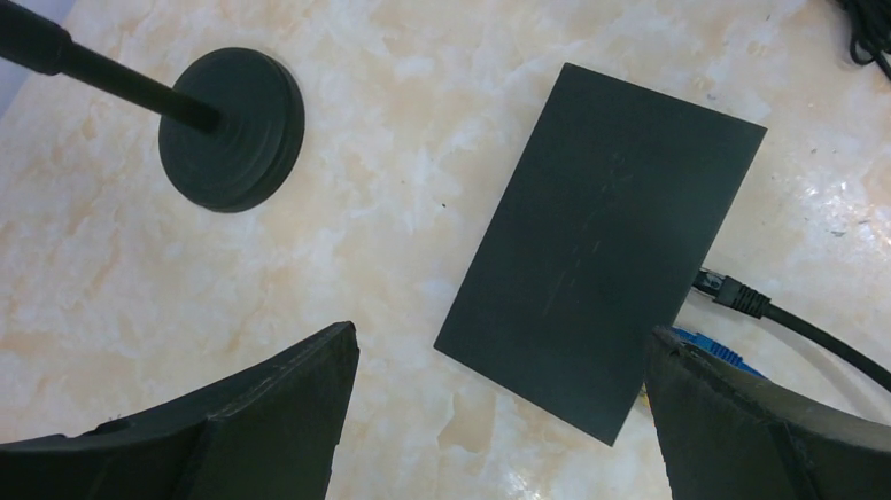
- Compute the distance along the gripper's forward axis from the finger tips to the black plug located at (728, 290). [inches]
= 2.2
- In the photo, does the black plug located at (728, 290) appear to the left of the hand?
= No.
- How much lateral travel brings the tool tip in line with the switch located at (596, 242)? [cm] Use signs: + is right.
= 4.7
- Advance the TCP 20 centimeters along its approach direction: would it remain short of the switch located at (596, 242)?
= No.
